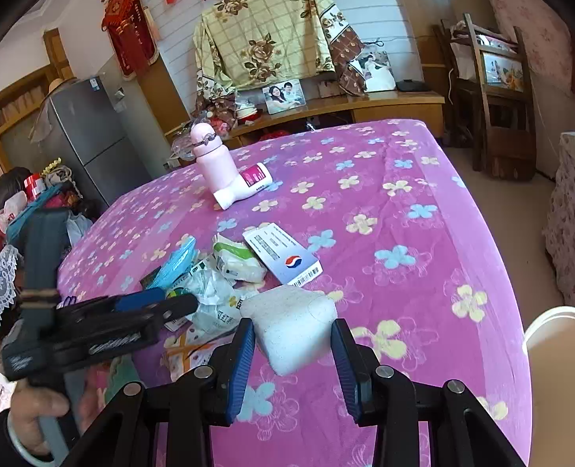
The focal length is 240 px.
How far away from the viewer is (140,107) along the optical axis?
1724 millimetres

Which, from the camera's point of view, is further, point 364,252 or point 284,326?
point 364,252

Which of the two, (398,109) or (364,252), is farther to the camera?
(398,109)

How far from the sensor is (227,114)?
1.448 m

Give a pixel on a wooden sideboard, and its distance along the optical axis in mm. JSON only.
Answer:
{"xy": [365, 104], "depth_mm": 1167}

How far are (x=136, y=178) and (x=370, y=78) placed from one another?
193.4cm

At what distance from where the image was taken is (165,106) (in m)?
1.690

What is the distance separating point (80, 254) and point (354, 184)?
100.6 cm

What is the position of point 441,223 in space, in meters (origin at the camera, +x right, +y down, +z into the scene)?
(0.190, -0.018, 0.259)

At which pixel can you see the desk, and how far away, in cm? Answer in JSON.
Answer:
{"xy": [424, 236], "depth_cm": 25.2}

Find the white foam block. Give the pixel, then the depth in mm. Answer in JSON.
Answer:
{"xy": [290, 323], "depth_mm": 106}

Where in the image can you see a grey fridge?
(85, 141)

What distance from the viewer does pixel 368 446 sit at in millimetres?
114

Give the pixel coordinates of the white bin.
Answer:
(562, 402)

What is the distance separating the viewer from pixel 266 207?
41.3 centimetres

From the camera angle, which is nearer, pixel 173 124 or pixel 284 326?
pixel 284 326

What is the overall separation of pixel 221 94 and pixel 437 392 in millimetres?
1745

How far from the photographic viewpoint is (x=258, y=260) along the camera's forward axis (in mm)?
287

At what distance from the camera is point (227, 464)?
0.407 feet

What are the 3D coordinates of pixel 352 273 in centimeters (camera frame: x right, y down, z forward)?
(6.8, 4.1, 24.6)

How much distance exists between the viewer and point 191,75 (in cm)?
149.7

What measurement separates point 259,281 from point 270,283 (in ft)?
0.043

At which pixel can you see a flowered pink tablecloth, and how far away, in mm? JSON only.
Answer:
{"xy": [404, 220], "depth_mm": 282}
